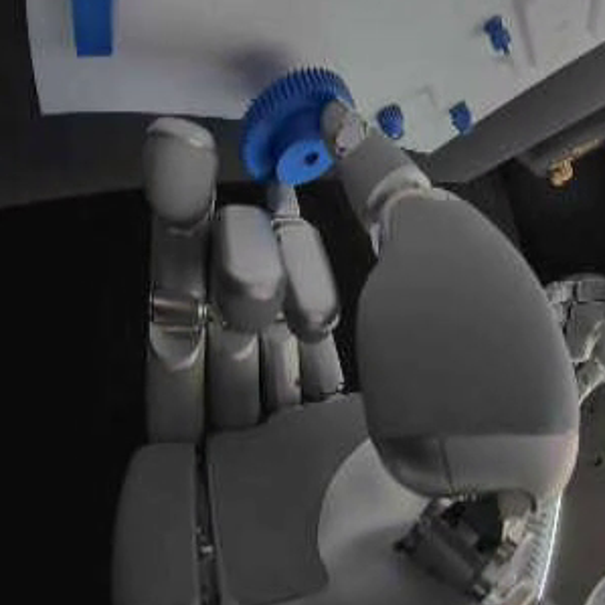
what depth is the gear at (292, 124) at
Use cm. 11.2 centimetres.
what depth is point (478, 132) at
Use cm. 29.7 centimetres.
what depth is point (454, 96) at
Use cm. 18.8 centimetres.
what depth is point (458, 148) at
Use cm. 33.9 centimetres.
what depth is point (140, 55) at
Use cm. 8.9 centimetres.
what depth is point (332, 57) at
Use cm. 12.5 centimetres.
